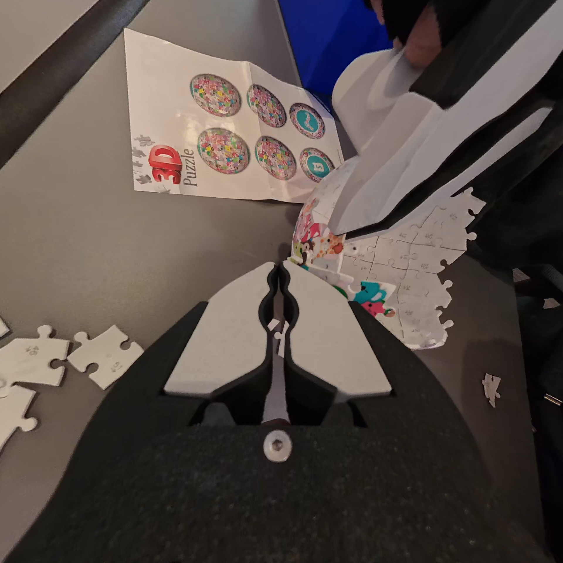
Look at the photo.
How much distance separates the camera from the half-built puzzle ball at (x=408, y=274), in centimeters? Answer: 19.3
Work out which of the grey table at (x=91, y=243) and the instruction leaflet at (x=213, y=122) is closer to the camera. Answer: grey table
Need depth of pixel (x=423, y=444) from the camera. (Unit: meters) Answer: 0.053
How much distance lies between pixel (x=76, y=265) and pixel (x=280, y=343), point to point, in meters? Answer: 0.143
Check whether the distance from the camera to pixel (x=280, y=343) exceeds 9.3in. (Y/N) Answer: N.
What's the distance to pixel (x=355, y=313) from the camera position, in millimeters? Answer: 89
